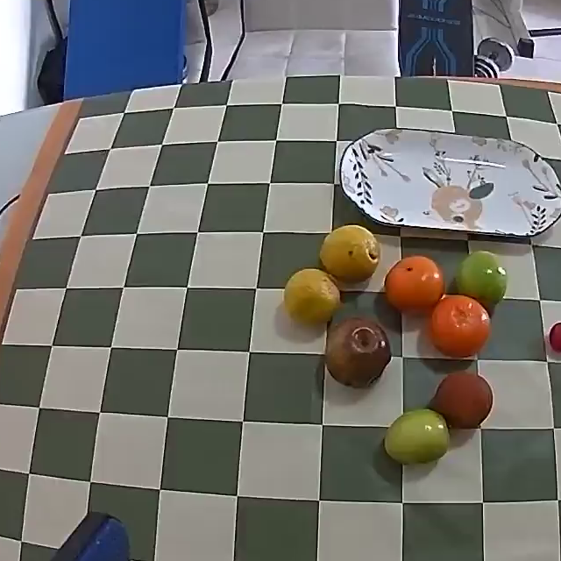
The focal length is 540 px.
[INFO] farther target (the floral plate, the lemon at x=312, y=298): The floral plate.
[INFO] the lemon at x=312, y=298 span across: 2.2 in.
